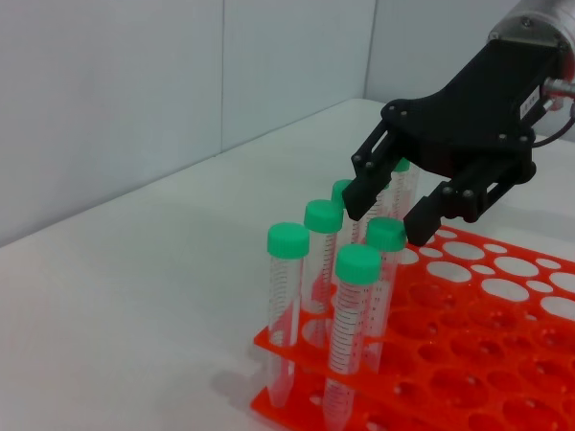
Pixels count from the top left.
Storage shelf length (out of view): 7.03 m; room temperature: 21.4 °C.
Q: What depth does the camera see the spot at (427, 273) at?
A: 396 mm
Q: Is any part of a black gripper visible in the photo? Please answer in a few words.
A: Yes, it is visible.
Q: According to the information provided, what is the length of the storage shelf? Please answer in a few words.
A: 7.03 m
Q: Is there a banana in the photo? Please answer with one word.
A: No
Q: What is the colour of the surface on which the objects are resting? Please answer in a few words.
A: A white surface
